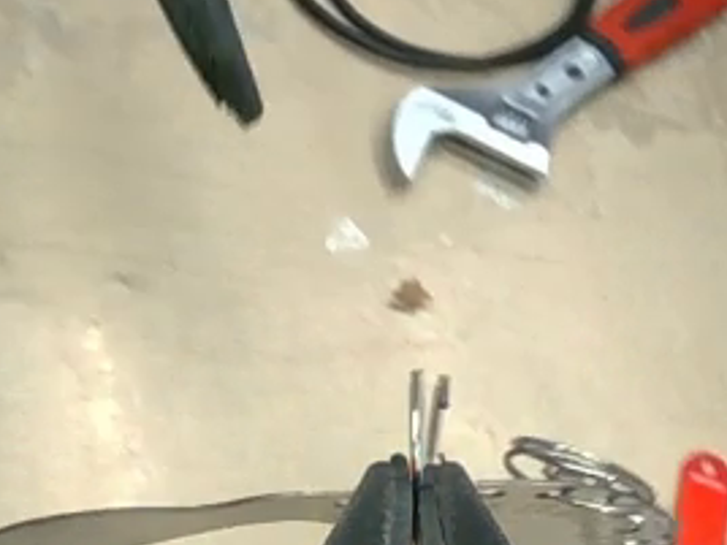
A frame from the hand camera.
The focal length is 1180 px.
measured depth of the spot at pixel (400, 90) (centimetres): 52
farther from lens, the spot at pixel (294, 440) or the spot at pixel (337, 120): spot at pixel (337, 120)
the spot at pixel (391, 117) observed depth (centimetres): 51
